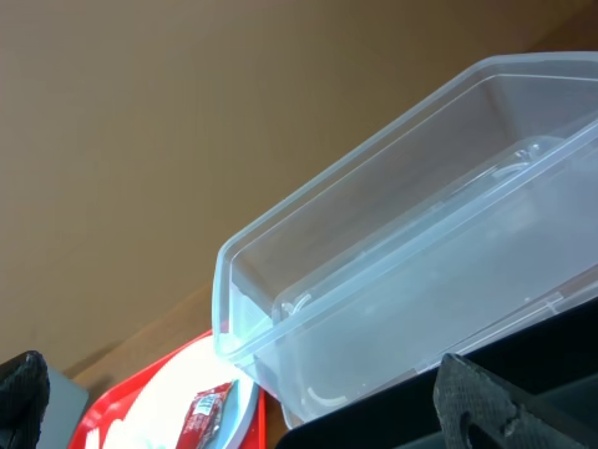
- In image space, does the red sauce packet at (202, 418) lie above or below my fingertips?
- The red sauce packet at (202, 418) appears below the fingertips in the frame.
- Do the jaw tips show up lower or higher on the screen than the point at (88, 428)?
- The jaw tips are higher in the picture.
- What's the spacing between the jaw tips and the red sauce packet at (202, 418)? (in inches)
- Around 12.3 inches, I'd say.
